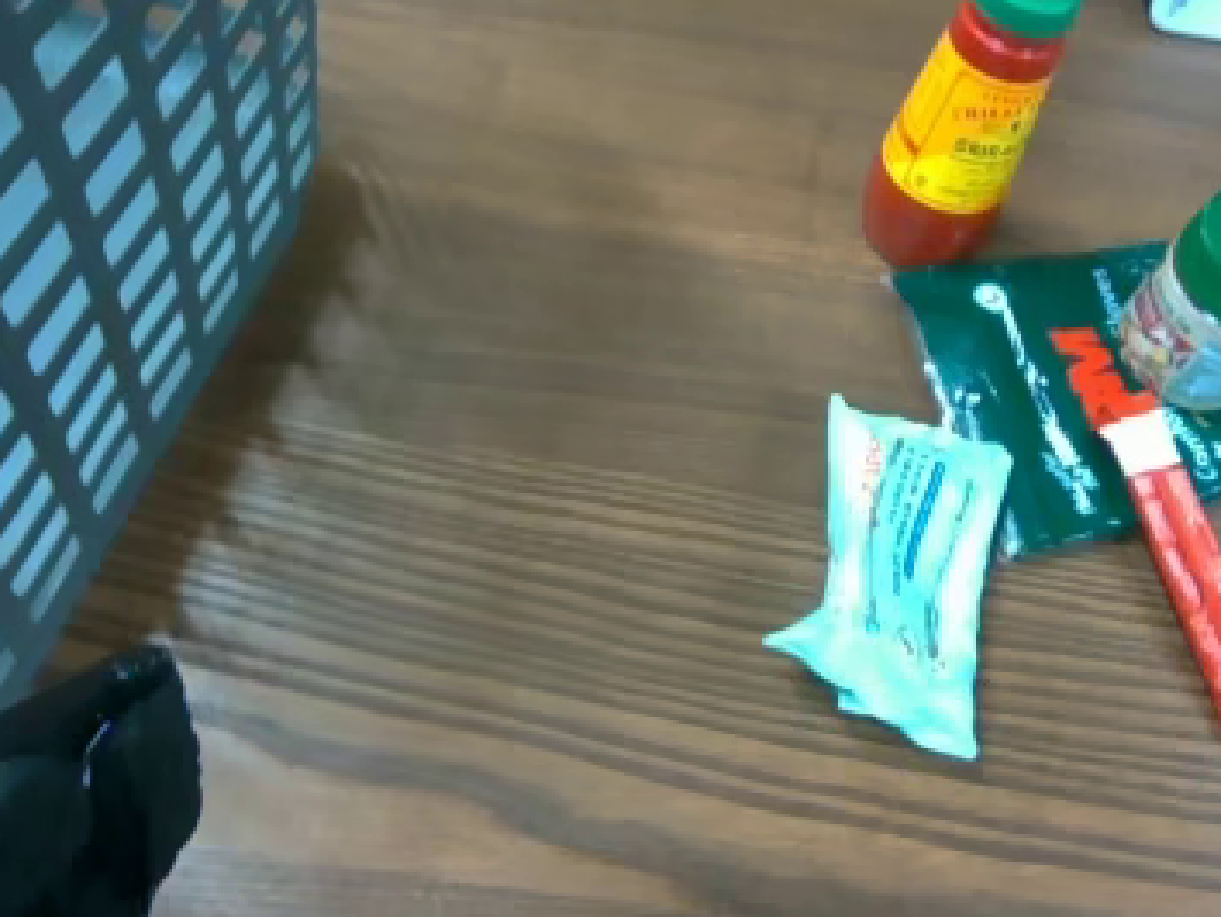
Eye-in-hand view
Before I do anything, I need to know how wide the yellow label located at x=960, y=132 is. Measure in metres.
0.054 metres.
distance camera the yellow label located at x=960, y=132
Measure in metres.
0.462 metres.
